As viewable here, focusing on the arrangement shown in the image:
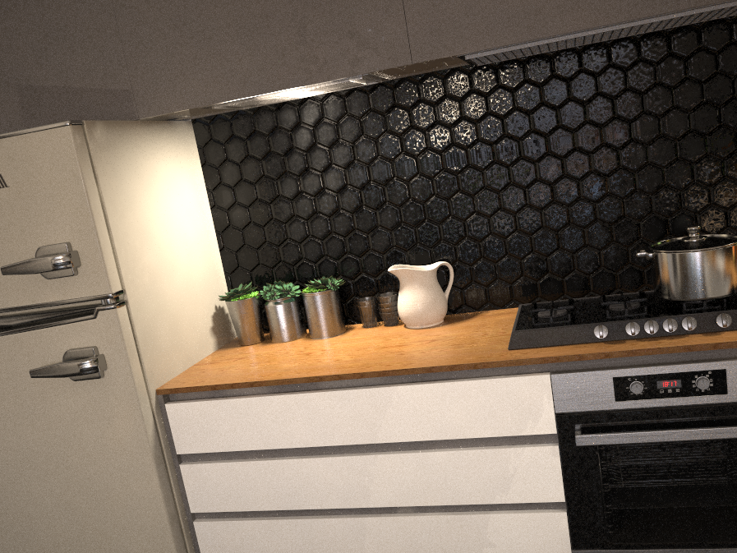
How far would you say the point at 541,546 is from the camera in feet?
6.67

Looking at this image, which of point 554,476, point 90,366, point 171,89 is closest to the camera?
point 554,476

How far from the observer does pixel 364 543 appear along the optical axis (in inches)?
85.8

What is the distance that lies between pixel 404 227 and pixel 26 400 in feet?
4.42

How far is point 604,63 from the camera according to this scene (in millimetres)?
2291

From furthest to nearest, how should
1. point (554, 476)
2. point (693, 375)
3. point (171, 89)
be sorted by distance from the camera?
point (171, 89), point (554, 476), point (693, 375)

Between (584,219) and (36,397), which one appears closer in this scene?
(36,397)

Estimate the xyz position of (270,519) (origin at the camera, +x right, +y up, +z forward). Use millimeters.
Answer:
(-306, -762, 2251)

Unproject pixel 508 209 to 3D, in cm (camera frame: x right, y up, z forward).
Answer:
(47, 23, 246)

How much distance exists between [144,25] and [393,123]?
0.84 meters

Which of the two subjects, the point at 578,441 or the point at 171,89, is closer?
the point at 578,441

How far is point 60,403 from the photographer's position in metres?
2.23

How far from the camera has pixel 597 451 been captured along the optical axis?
193 centimetres

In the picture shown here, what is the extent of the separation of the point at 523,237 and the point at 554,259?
0.42ft

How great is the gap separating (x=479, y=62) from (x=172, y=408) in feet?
4.73

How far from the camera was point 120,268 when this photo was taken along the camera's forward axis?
85.5 inches

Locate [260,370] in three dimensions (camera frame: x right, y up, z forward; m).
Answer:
(-0.34, -0.29, 2.28)

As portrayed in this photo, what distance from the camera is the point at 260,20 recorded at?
2.20 m

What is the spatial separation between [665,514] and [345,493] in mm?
904

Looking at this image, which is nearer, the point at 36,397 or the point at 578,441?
the point at 578,441

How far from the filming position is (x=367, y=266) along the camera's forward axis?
263 centimetres

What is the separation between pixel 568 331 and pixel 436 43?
0.89 metres

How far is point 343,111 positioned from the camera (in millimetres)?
2538
